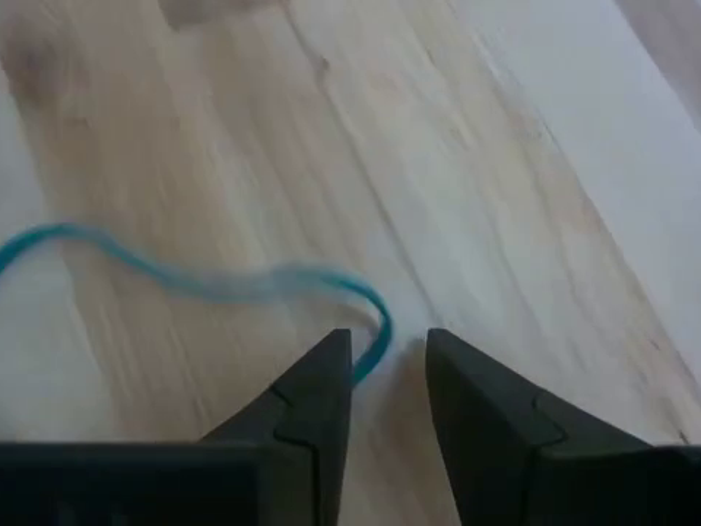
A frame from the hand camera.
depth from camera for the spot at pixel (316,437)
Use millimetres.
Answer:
61 millimetres
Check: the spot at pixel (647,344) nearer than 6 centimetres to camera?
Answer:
no
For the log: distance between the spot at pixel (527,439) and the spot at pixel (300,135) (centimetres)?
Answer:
9.3 centimetres
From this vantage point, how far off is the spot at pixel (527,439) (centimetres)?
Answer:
6.1 centimetres
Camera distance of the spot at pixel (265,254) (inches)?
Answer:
4.6 inches
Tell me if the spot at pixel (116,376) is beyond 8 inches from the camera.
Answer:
no
